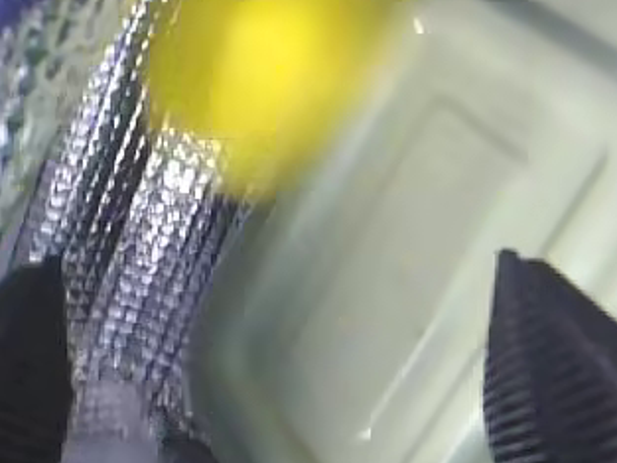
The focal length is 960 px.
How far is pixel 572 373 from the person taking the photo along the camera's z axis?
95 mm

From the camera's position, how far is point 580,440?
0.307ft

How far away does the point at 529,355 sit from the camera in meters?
0.10

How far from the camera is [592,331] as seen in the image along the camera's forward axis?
99mm

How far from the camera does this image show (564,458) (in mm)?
98

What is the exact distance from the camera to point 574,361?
0.313 ft

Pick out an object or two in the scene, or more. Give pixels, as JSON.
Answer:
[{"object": "lunch box", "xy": [474, 278]}, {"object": "lemon", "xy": [267, 54]}]

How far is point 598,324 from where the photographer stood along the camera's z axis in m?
0.10
